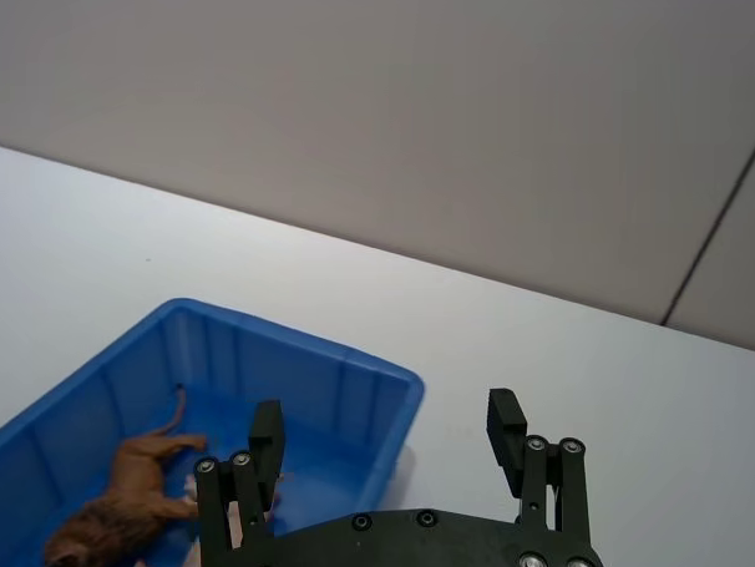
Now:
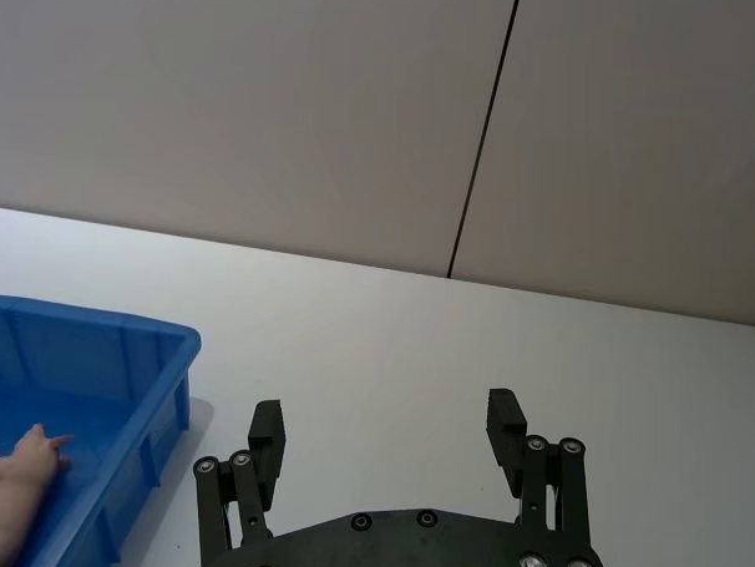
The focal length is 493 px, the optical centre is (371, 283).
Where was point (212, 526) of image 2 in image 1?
on the gripper
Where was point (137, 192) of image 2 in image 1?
[334, 198]
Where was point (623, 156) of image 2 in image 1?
out of view
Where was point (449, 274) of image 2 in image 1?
[664, 322]
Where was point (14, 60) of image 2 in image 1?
[242, 65]
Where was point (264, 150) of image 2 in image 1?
[473, 165]
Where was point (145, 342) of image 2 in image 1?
[364, 380]
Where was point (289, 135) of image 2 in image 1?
[504, 151]
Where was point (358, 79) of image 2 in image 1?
[599, 93]
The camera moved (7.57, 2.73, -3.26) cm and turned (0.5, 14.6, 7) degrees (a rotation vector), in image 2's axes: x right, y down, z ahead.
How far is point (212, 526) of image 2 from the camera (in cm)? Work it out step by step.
In image 1: it moves with the camera, so can't triangulate
Depth by eye ~ 12.8 cm
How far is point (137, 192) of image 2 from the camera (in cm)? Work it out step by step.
In image 1: (334, 198)
Lens distortion: small
Without the rotation = (334, 198) rotated by (-0.5, -14.6, -7) degrees = (192, 211)
Disparity in x = 192 - 137 = 55 px
Pixels from centre = 192 - 371 = -179 px
Depth = (focal length * move right - pixels from centre * move ahead) / disparity = (493 * 7.57 - (-179) * (-3.26)) / 55 = (3732.01 - 583.54) / 55 = 3148.47 / 55 = 57.2 cm
